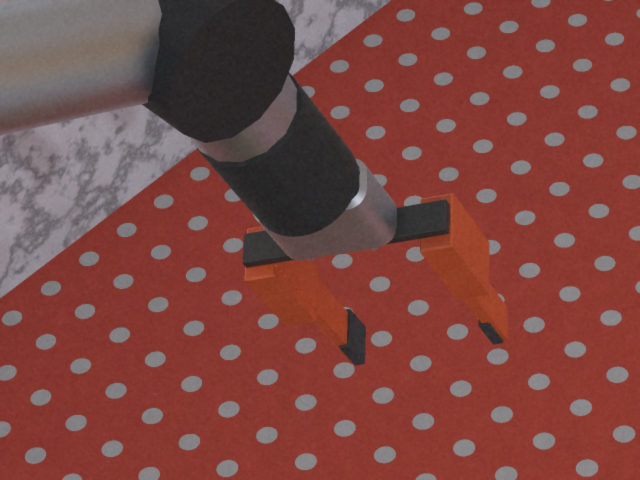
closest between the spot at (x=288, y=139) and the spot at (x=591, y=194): The spot at (x=288, y=139).
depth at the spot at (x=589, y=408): 6 feet.
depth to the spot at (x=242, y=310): 6 feet.
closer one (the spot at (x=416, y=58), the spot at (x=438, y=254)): The spot at (x=438, y=254).
